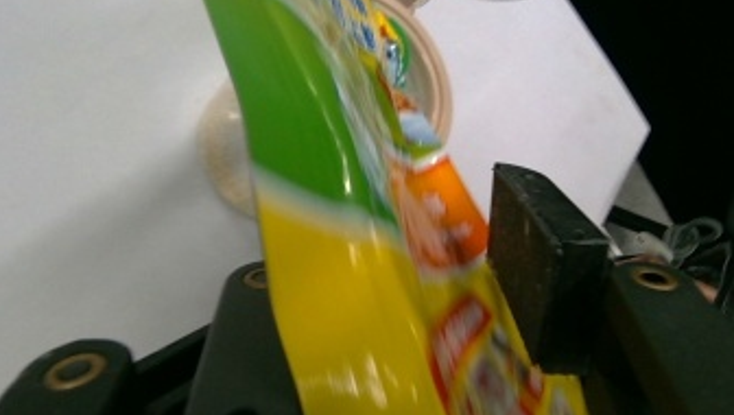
camera to point [110, 230] distance pls
Answer:
Depth: 20.2 centimeters.
Is point [136, 60] further away from the camera than point [40, 228]? Return a boolean.
Answer:
true
From the camera, how far is point [197, 51]?
Answer:
That's 23.4 centimeters.
Which is further into the scene, point [632, 38] or point [610, 274]?
Answer:
Farther: point [632, 38]
